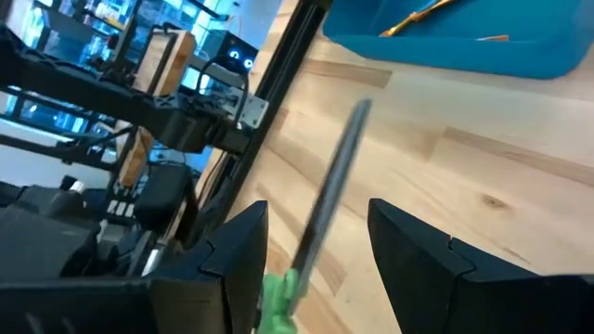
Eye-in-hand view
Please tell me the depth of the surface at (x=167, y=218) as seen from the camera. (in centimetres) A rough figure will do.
20 cm.

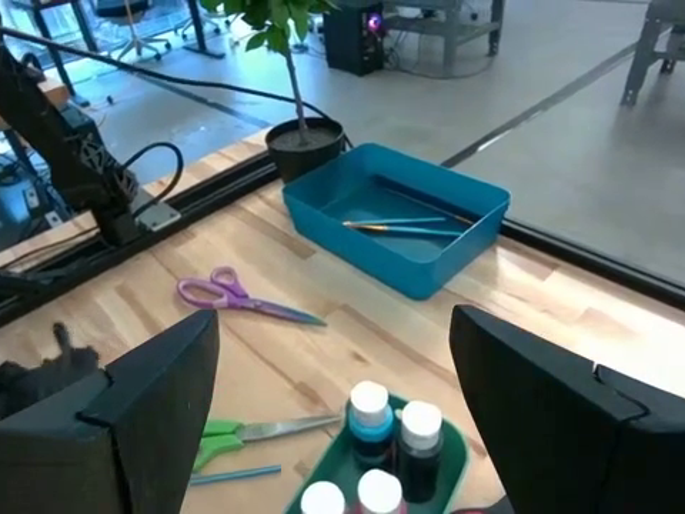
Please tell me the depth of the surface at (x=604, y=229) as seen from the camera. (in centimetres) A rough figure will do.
197 cm.

